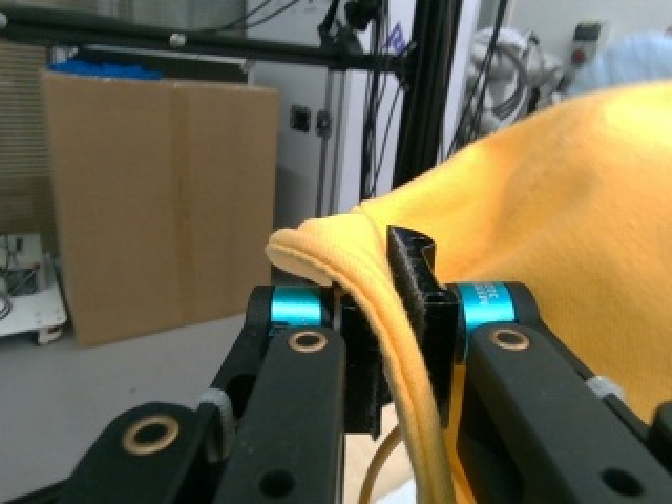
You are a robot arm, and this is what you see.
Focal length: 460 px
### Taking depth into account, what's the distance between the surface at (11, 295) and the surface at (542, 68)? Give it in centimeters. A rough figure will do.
296

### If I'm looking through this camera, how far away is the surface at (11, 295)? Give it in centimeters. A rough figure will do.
158

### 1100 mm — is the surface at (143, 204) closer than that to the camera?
No.

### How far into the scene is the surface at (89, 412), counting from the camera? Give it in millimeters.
1247

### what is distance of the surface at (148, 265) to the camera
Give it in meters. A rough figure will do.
1.55

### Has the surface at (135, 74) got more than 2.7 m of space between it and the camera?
No.

